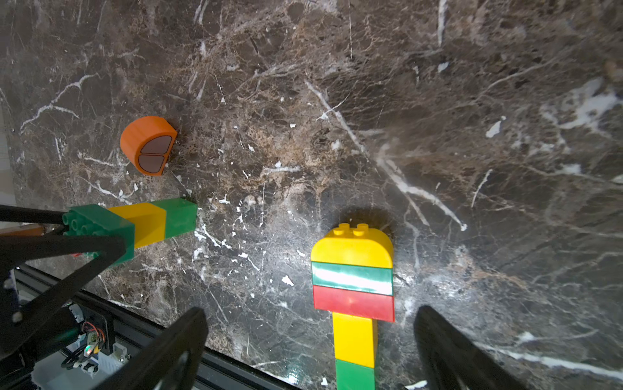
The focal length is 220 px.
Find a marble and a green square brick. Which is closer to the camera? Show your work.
Marble: pixel (431, 121), depth ~ 16.4 cm
Green square brick: pixel (180, 209), depth ~ 25.2 cm
Comparison: 16.4 < 25.2
Closer to the camera: marble
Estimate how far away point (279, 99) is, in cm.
21.1
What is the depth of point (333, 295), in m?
0.18
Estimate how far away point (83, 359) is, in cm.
41.1
